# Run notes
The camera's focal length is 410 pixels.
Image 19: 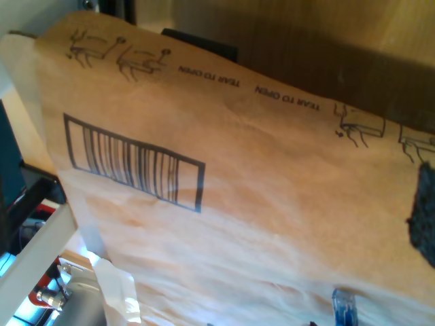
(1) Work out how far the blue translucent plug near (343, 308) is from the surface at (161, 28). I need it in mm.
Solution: 205 mm
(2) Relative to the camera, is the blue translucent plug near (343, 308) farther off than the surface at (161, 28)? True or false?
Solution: False
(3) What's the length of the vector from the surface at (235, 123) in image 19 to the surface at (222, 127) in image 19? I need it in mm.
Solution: 6 mm
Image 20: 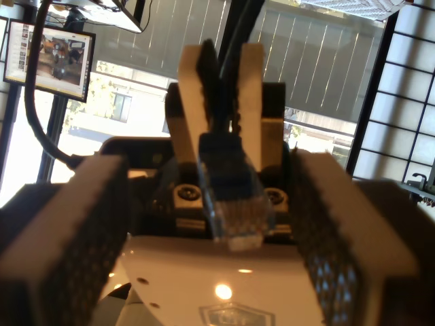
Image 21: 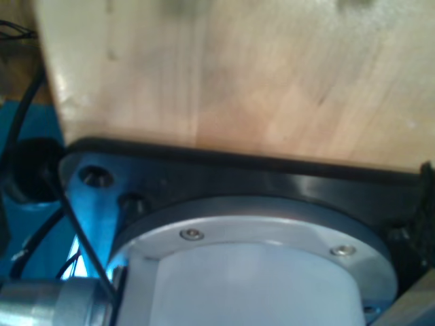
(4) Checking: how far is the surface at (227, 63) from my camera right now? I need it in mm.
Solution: 111 mm
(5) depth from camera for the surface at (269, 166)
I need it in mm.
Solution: 135 mm
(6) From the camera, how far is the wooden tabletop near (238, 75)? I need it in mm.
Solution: 114 mm
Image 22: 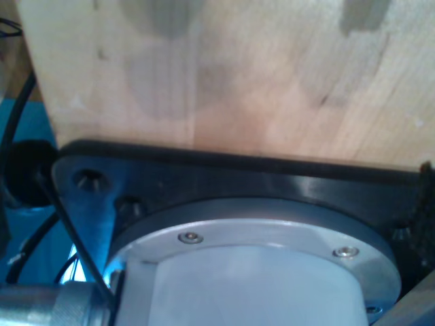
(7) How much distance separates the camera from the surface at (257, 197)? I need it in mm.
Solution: 138 mm
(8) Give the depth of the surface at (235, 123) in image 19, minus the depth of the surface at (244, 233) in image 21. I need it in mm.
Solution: 25 mm
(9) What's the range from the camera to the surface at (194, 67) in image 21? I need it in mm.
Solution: 113 mm
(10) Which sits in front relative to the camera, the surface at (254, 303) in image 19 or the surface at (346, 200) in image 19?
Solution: The surface at (346, 200) in image 19
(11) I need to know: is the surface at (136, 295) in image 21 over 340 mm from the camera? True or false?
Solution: False
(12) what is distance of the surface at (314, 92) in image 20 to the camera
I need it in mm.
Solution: 2684 mm
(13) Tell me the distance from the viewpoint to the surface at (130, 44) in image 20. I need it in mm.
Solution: 2572 mm
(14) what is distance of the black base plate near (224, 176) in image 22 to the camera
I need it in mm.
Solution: 131 mm
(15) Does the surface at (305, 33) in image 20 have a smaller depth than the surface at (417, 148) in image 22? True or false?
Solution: False
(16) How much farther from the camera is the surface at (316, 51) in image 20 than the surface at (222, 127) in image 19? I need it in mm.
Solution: 2484 mm
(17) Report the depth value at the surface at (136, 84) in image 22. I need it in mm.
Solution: 112 mm
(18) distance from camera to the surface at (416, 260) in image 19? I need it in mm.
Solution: 176 mm
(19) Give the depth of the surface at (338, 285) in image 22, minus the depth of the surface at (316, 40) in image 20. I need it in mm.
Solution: -2502 mm
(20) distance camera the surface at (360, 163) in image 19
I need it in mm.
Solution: 161 mm
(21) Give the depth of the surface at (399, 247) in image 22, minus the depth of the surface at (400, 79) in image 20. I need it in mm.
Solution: -2185 mm
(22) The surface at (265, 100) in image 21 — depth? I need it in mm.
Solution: 120 mm
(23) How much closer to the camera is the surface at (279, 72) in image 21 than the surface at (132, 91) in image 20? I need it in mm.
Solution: 2503 mm
